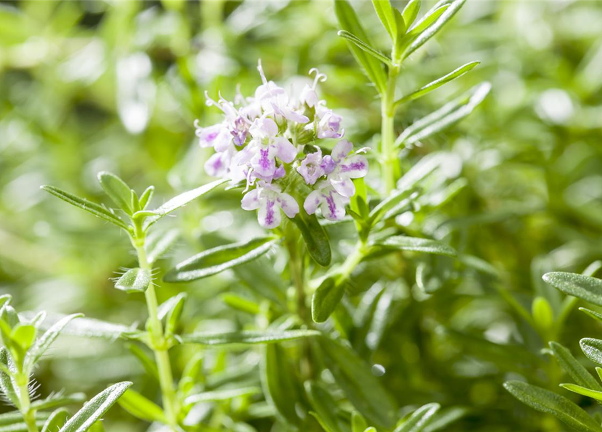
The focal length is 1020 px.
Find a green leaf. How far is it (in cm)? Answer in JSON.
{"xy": [247, 337], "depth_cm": 12.2}
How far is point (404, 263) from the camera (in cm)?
14.4
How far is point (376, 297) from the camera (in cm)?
13.9
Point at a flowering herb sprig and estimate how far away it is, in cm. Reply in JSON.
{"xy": [283, 152], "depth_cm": 11.0}
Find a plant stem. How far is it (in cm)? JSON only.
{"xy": [388, 131], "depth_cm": 12.4}
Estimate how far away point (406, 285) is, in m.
0.145
